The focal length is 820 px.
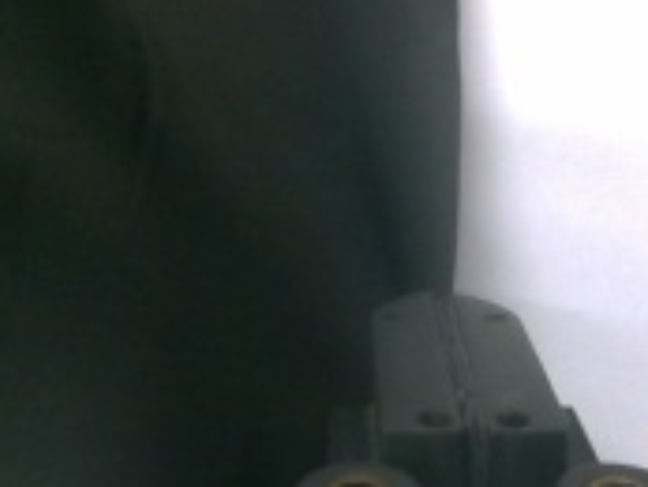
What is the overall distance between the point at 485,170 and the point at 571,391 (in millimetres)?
42

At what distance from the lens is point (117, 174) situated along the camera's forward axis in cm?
13.5

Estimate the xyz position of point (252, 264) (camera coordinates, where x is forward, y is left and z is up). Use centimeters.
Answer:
(12.2, 1.0, -0.3)

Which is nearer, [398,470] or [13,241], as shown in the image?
[398,470]

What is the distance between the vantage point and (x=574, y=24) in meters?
0.163

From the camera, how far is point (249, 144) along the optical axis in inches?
5.36

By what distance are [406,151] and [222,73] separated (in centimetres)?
3.6

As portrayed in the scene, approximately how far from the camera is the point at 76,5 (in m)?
0.159

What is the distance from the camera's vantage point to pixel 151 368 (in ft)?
0.365

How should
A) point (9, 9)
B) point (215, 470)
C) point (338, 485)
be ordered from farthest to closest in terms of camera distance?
point (9, 9) → point (215, 470) → point (338, 485)

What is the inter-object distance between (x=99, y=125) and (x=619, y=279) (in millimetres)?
91

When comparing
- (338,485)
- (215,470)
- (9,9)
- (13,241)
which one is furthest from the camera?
(9,9)

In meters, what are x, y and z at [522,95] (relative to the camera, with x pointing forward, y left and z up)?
(0.154, -0.038, 0.028)

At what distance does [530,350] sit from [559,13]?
0.100 meters

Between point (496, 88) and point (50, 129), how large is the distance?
0.264ft

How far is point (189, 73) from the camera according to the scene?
0.146m

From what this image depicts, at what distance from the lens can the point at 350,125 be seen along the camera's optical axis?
0.452 feet

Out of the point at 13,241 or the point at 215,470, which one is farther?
the point at 13,241

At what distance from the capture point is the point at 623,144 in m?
0.146

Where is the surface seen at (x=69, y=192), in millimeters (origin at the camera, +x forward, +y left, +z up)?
(133, 40, 8)

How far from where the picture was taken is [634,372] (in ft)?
0.399

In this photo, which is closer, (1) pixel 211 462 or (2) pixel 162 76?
(1) pixel 211 462

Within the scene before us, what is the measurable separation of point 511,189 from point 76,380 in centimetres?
7.8
